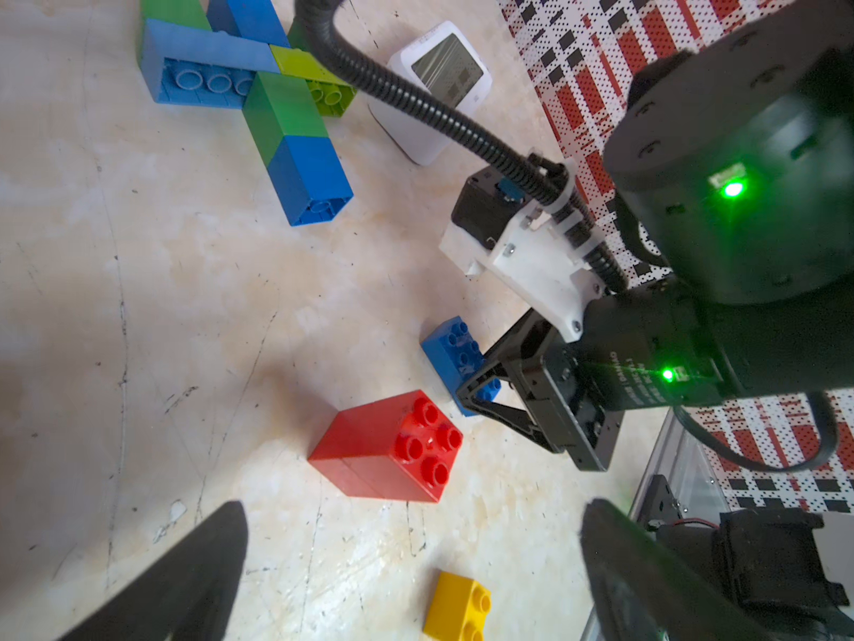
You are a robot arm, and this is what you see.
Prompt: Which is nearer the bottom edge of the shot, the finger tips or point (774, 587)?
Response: point (774, 587)

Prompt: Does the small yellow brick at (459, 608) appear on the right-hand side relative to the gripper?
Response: yes

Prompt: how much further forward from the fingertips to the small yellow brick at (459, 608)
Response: 4.7 cm

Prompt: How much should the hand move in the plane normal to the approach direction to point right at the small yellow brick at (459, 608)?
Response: right 2.6 cm, down 13.7 cm

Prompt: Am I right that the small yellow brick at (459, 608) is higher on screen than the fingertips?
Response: no

